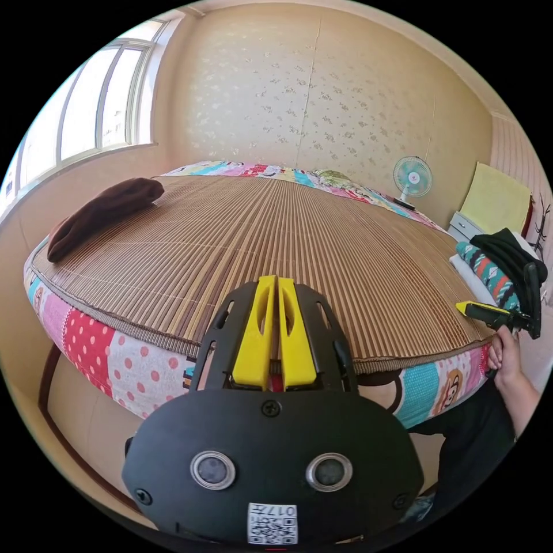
Prompt: Estimate the distance from the camera to the surface at x=160, y=344. (in centimetres)
Response: 14.4

Prompt: Check: the surface at x=374, y=201 nearer than 200 centimeters to camera? (Y/N)
Response: Y

Prompt: How far off is the surface at x=165, y=358 from whoever took this picture (centimetres)?
Response: 13.9

